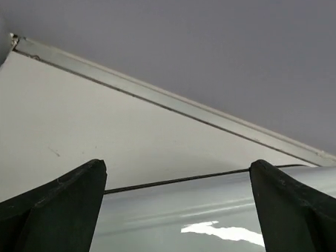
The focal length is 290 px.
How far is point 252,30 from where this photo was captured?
34.0 cm

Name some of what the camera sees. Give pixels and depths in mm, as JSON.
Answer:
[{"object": "white shell", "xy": [194, 251], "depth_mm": 245}]

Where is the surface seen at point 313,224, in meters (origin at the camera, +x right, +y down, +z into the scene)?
(0.040, 0.027, 0.077)

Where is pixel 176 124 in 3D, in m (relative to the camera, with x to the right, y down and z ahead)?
(0.017, -0.003, 0.516)

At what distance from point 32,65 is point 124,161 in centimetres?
21.9

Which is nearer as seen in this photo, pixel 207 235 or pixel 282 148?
pixel 207 235

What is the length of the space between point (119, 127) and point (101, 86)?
0.267 ft

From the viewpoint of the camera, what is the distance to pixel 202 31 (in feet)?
1.21

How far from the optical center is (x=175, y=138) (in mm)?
507

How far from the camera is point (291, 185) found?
10.2cm

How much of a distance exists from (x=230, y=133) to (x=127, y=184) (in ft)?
0.69

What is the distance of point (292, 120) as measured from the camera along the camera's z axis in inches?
19.66

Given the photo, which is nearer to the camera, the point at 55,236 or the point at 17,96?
the point at 55,236

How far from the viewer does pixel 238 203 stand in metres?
0.26

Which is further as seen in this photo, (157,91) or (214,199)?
(157,91)

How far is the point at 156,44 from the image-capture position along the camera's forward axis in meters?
0.42

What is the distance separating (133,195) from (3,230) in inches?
7.25

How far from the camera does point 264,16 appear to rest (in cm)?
31.4
